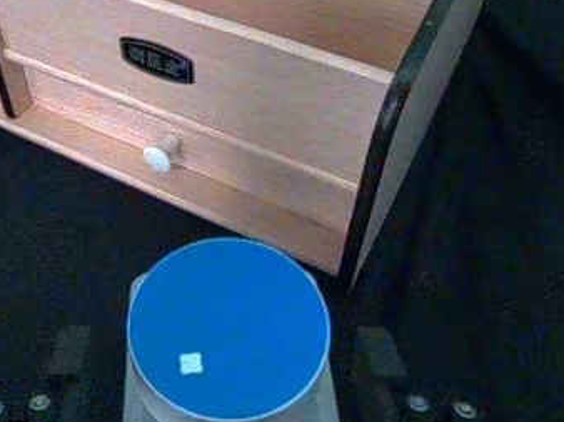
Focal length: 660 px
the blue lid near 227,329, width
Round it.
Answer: Somewhere near 2 inches.
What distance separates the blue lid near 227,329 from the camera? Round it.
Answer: Its depth is about 7 inches.
